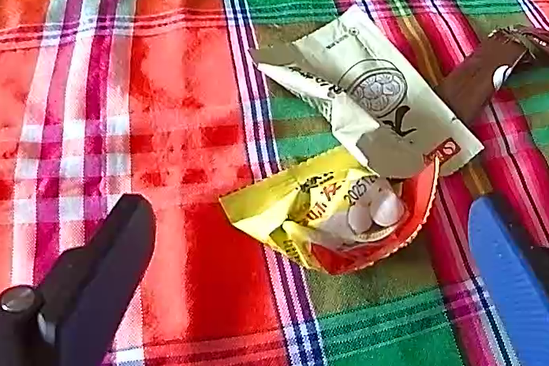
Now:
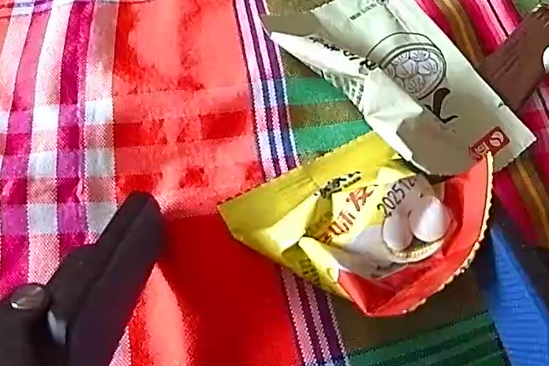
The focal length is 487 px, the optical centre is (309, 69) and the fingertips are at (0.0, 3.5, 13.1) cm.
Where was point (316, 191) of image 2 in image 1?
[297, 187]
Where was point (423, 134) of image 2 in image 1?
[380, 145]
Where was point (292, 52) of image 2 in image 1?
[274, 78]
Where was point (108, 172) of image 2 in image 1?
[125, 172]
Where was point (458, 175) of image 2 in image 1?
[412, 177]
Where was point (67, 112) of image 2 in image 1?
[92, 125]
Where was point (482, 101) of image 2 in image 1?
[437, 116]
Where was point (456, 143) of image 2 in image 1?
[409, 153]
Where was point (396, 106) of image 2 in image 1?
[358, 123]
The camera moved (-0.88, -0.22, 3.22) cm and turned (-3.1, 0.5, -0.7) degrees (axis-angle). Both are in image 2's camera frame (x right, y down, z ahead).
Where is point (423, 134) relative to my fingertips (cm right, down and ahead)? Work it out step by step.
Same point in image 1: (380, 145)
Lens distortion: small
Without the rotation = (380, 145) rotated by (3.1, -0.5, 0.7) degrees = (374, 119)
Shift in x = 374 - 423 = -49 px
Pixels from centre = 374 - 309 = 65 px
Depth = (focal length · move right - pixels from centre · move ahead) / shift = (487 · (-0.88) - 65 · 3.22) / (-49) = (-428.56 - 209.3) / (-49) = -637.86 / (-49) = 13.0 cm
Right of the camera = (x - centre x) · depth / focal length = (423 - 309) · 13.0 / 487 = 3.0 cm
Down from the camera = (y - centre y) · depth / focal length = (134 - 69) · 13.0 / 487 = 1.7 cm
From the fingertips = (right, down, depth) - fingertips = (3.0, 1.7, 13.0) - (0.0, 3.5, 13.1) = (3.0, -1.8, -0.1) cm
Between the fingers? maybe
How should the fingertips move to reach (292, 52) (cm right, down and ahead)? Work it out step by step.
Same point in image 1: (274, 78)
Lens distortion: small
Without the rotation = (274, 78) rotated by (3.1, -0.5, 0.7) degrees = (270, 51)
Shift in x = 270 - 292 = -22 px
Pixels from centre = 270 - 309 = -39 px
Depth = (focal length · move right - pixels from centre · move ahead) / shift = (487 · (-0.88) - (-39) · 3.22) / (-22) = (-428.56 - (-125.58)) / (-22) = -302.98 / (-22) = 13.8 cm
Right of the camera = (x - centre x) · depth / focal length = (292 - 309) · 13.8 / 487 = -0.5 cm
Down from the camera = (y - centre y) · depth / focal length = (52 - 69) · 13.8 / 487 = -0.5 cm
From the fingertips = (right, down, depth) - fingertips = (-0.5, -0.5, 13.8) - (0.0, 3.5, 13.1) = (-0.5, -4.0, 0.7) cm
Between the fingers? no
